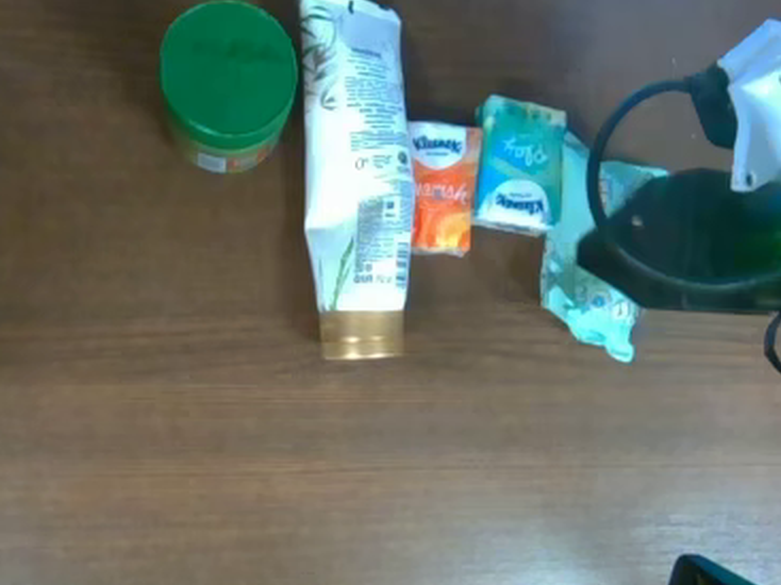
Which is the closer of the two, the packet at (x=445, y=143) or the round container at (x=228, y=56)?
the round container

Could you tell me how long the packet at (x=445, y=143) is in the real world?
76 millimeters

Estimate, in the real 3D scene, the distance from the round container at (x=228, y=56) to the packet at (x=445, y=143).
142 millimeters

